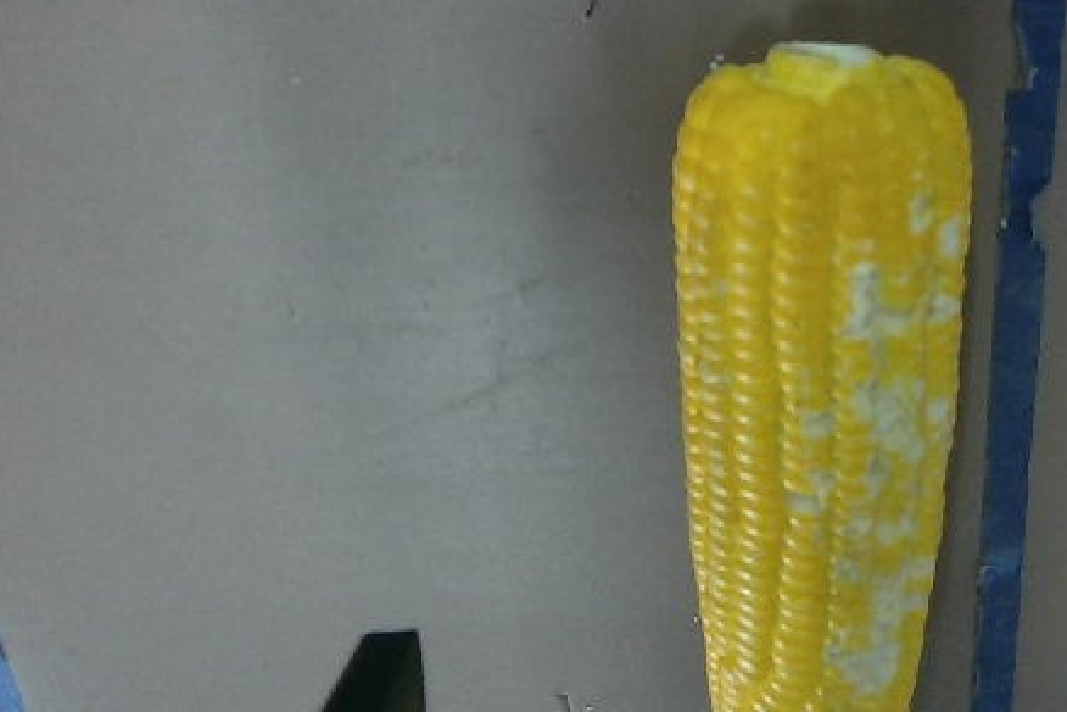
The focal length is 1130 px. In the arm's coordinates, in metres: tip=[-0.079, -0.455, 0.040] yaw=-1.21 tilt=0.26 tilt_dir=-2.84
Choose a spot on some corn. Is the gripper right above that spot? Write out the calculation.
Corn: at (819, 213)
Where the gripper would land: (743, 469)
Gap right in the picture ≈ 0.012 m
Gap up in the picture ≈ 0.051 m
Picture right, in the arm's axes = (cos(yaw), sin(yaw)) = (cos(-1.21), sin(-1.21)) = (0.353, -0.936)
Picture up, in the arm's axes = (-sin(yaw), cos(yaw)) = (0.936, 0.353)
Move = gap right * picture right + gap up * picture up = 0.012 * (0.353, -0.936) + 0.051 * (0.936, 0.353) = (0.052, 0.007) m
Goal = tip + move = (-0.079, -0.455) + (0.052, 0.007) = (-0.027, -0.448) m
Distance to move = sqrt(0.052^2 + 0.007^2) = 0.052 m
Lined up (within 0.02 m)? 0.052 >= 0.02, so no
